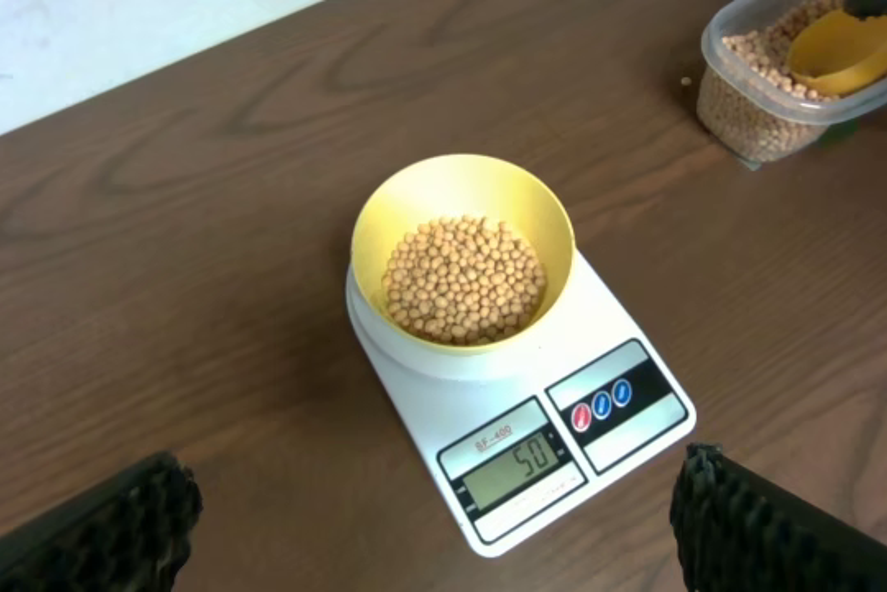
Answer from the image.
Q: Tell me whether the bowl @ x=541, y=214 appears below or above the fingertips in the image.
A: above
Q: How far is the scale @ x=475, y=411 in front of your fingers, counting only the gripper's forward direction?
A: approximately 7.0 inches
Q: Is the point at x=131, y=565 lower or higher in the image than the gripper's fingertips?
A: lower
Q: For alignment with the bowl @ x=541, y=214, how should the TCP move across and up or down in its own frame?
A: right by 2.4 inches, down by 0.8 inches
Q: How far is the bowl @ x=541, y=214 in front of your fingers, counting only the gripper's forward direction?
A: approximately 8.9 inches
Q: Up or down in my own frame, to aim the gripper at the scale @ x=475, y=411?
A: down
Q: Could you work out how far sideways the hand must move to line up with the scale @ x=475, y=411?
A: right by 0.9 inches
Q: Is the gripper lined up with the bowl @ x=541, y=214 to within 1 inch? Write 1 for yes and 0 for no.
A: 0
